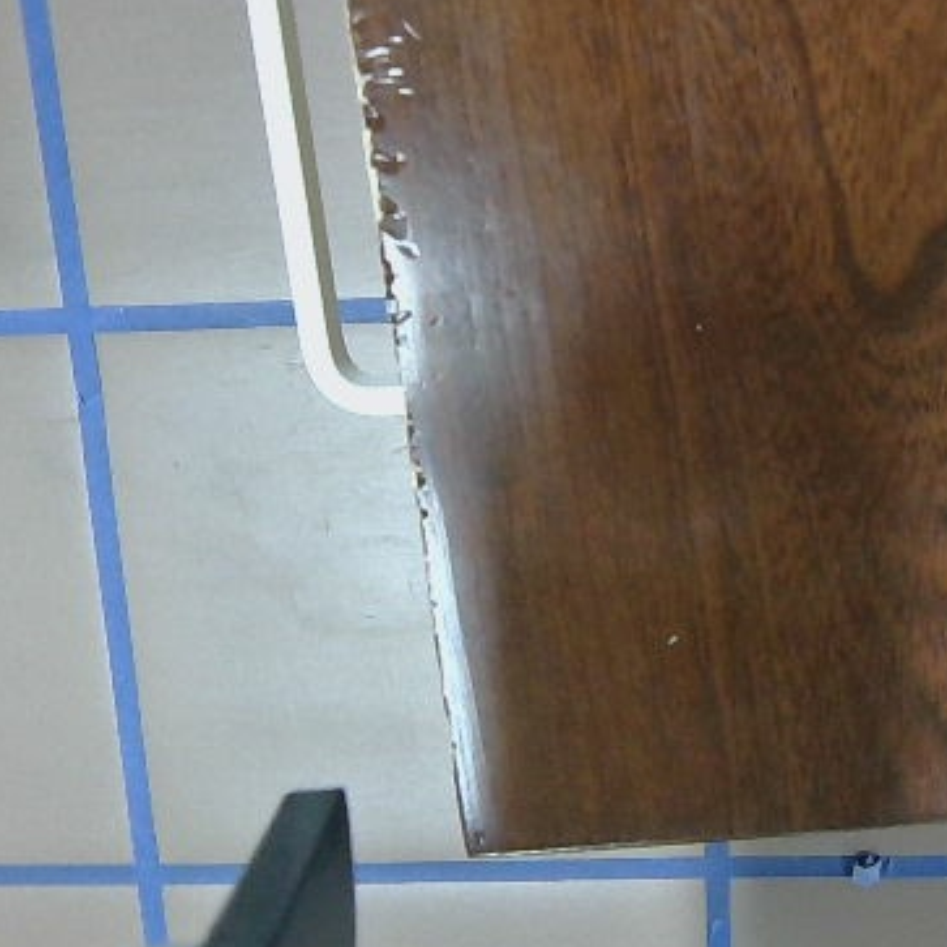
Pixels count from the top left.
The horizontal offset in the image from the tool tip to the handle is 7.8 centimetres to the left.
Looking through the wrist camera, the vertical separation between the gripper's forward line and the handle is 3.5 centimetres up.
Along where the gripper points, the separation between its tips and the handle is 15.1 centimetres.
